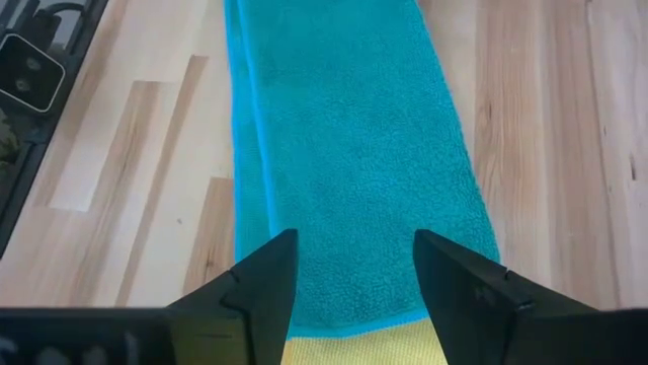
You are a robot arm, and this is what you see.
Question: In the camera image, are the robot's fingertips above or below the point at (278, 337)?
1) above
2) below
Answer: 1) above

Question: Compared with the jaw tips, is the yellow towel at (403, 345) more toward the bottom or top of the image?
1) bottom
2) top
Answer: 1) bottom

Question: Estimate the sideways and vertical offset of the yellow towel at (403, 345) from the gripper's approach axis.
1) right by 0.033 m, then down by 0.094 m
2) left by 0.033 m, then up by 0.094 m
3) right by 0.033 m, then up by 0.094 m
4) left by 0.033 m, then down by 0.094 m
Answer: 1) right by 0.033 m, then down by 0.094 m

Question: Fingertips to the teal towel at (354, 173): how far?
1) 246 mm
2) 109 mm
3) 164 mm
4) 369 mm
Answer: 2) 109 mm

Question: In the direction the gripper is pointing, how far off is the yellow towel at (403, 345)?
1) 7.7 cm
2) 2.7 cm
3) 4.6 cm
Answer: 3) 4.6 cm

